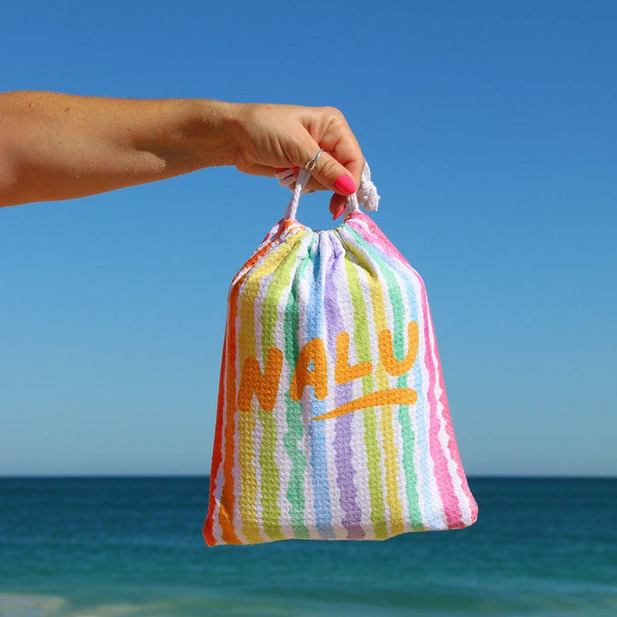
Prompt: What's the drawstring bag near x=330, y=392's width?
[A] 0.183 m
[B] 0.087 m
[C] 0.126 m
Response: [A] 0.183 m

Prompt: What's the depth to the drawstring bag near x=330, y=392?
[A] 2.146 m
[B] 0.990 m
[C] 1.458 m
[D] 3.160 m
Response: [B] 0.990 m

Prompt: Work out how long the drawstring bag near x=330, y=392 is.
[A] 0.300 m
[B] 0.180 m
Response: [A] 0.300 m

